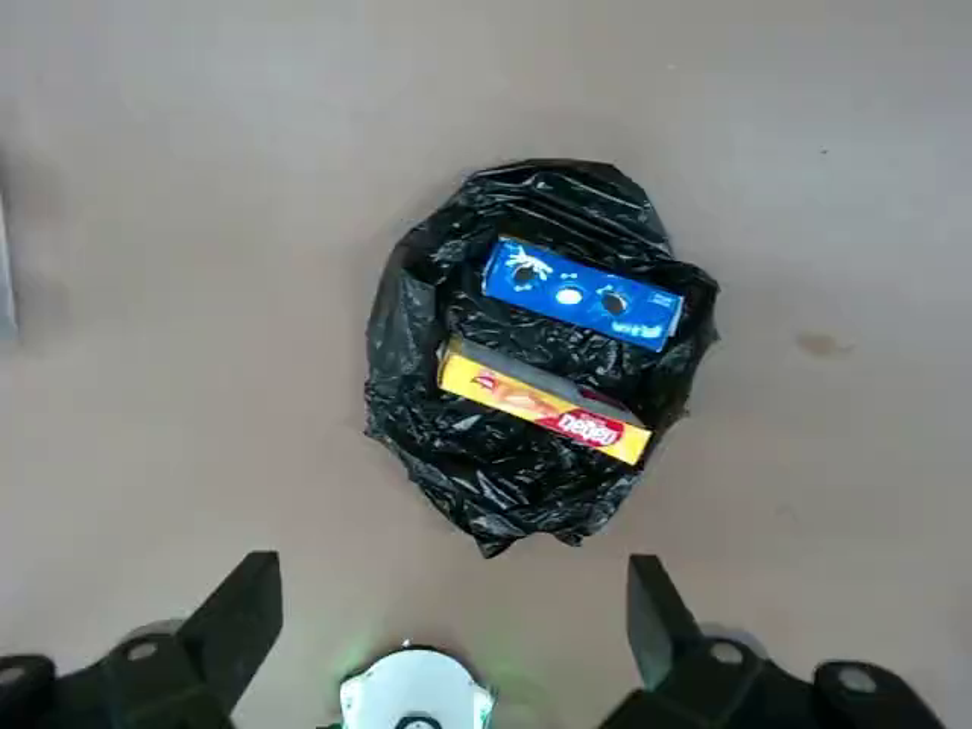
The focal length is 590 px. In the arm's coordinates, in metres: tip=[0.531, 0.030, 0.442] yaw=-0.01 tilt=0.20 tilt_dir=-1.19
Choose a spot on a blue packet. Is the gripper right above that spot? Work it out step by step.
Blue packet: at (527, 277)
Going straight down, the gripper lands at: (452, 289)
Offset right in the picture: about 0.065 m
Offset up in the picture: about 0.018 m
Picture right, in the arm's axes = (cos(yaw), sin(yaw)) = (cos(-0.01), sin(-0.01)) = (1.000, -0.010)
Picture up, in the arm's axes = (-sin(yaw), cos(yaw)) = (0.010, 1.000)
Move = offset right * picture right + offset up * picture up = 0.065 * (1.000, -0.010) + 0.018 * (0.010, 1.000) = (0.065, 0.017) m
Target = tip + move = (0.531, 0.030) + (0.065, 0.017) = (0.596, 0.047) m
Length of the move = sqrt(0.065^2 + 0.017^2) = 0.067 m
Lined up (within 0.02 m)? 0.067 >= 0.02, so no
